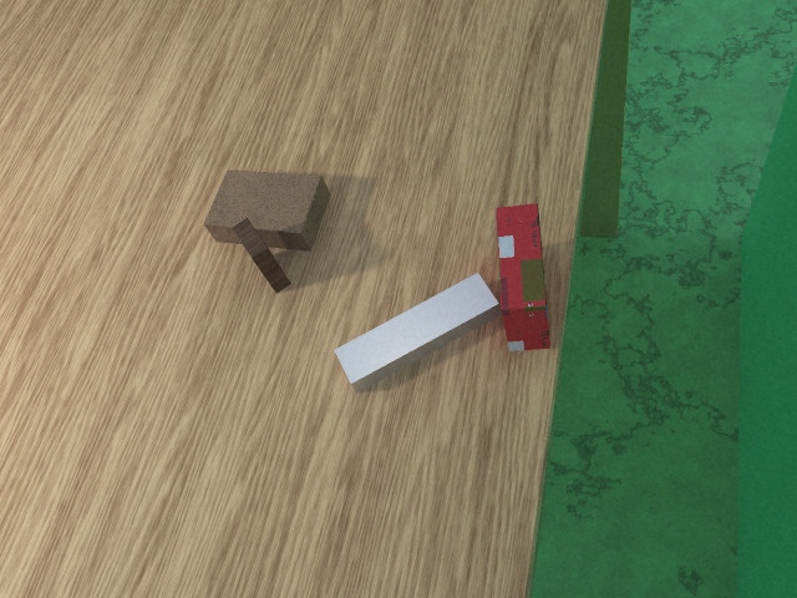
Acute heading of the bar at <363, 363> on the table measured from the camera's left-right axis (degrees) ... 26
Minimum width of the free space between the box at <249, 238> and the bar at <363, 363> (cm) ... 8.9
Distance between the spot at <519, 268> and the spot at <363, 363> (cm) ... 13.9
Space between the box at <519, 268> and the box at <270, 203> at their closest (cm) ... 16.8
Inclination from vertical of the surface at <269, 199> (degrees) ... 90
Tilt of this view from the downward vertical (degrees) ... 32
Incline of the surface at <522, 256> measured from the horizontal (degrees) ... 0
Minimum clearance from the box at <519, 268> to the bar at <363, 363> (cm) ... 0.5
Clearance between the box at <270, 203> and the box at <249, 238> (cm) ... 0.7
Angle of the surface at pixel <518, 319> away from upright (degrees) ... 0
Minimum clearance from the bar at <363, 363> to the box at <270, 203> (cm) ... 11.0
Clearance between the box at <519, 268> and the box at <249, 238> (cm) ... 18.2
